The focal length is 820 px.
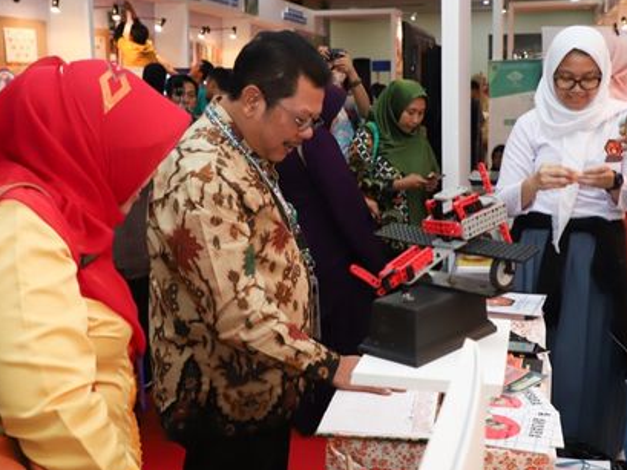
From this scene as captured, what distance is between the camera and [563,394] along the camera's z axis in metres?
2.61

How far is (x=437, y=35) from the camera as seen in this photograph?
21.0 meters

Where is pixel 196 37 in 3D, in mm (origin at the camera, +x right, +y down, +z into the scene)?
(-1511, -2582, 10903)

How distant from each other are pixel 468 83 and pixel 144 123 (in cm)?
170

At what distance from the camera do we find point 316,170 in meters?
3.16

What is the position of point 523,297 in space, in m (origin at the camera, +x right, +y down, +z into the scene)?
(0.63, 0.19, 2.44)

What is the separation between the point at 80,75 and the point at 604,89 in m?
1.87

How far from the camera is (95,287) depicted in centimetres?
124

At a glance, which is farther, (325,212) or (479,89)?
(479,89)

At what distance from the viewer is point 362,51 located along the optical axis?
18.3 m

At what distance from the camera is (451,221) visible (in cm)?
145

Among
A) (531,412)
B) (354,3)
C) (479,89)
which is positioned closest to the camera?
(531,412)

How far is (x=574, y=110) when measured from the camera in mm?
2609

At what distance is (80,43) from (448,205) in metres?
6.83

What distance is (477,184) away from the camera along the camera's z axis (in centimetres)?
474

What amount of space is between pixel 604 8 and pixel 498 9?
438 centimetres

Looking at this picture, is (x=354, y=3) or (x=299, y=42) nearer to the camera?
(x=299, y=42)

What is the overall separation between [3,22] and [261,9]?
5.74m

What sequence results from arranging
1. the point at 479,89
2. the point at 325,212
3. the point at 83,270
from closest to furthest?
1. the point at 83,270
2. the point at 325,212
3. the point at 479,89

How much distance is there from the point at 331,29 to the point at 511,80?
1458 centimetres

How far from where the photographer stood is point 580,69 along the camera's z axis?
2543 millimetres

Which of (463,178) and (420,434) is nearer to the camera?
(420,434)

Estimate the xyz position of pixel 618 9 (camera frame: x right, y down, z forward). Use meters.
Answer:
(2.96, -2.19, 7.83)
